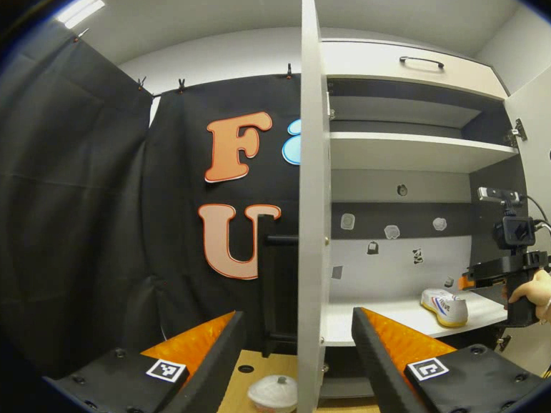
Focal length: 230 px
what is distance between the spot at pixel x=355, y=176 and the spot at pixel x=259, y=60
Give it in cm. Roughly 100.0 cm
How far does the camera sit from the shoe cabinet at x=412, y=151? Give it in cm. Roughly 42.5 cm
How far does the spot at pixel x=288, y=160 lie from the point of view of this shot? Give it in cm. Roughly 78.3 cm
